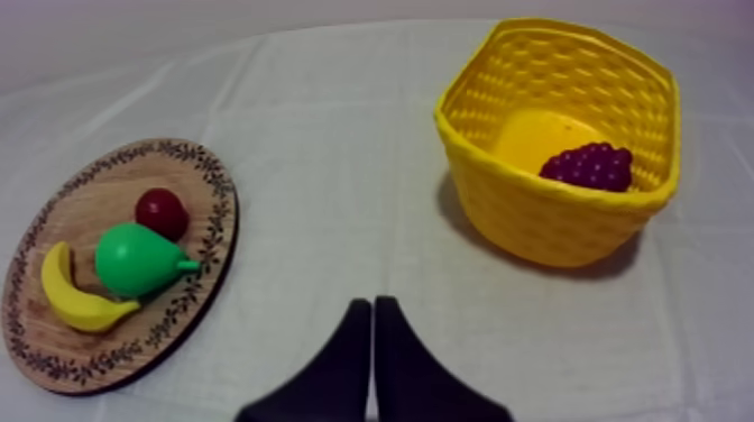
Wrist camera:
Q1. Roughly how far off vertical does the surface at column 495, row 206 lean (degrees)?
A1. 9

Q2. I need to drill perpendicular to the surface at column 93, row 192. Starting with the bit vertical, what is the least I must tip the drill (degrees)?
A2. 2

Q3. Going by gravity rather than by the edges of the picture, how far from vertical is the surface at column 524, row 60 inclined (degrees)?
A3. 15

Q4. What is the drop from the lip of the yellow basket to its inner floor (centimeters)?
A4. 10.0

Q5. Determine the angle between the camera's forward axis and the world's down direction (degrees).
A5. 39

